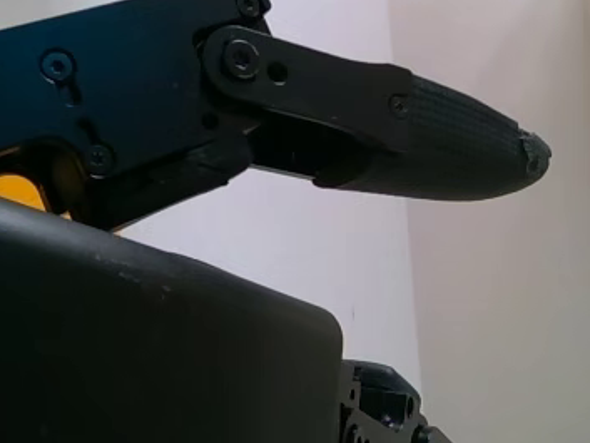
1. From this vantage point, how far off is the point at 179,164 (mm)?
Roughly 91 mm
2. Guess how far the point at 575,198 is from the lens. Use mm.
Roughly 839 mm
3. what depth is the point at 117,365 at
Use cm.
Roughly 6.8 cm
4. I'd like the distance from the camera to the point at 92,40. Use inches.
Roughly 3.3 in
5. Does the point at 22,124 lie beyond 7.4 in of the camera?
No
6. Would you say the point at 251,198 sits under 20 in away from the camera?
Yes
